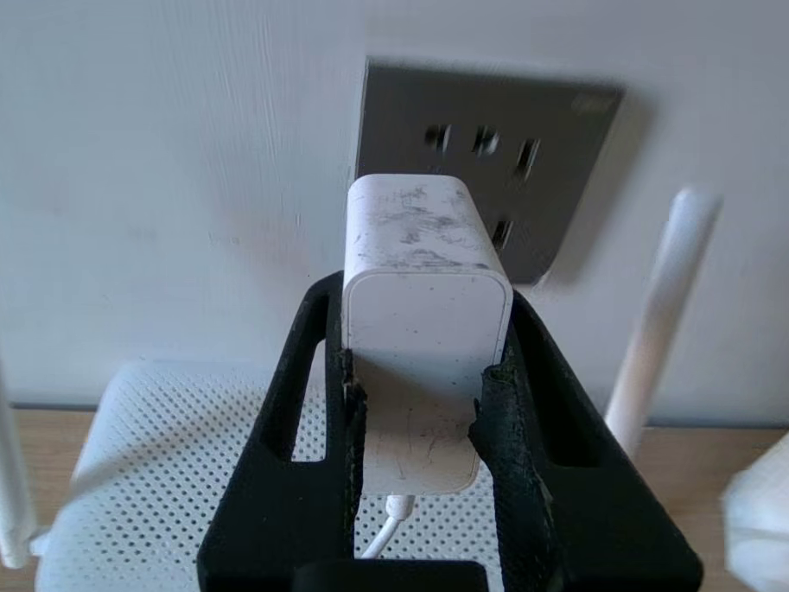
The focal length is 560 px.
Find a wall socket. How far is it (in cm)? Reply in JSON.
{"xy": [505, 132], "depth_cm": 19.9}
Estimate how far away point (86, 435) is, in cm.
27.9
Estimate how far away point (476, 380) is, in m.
0.106
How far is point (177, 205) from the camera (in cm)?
21.8
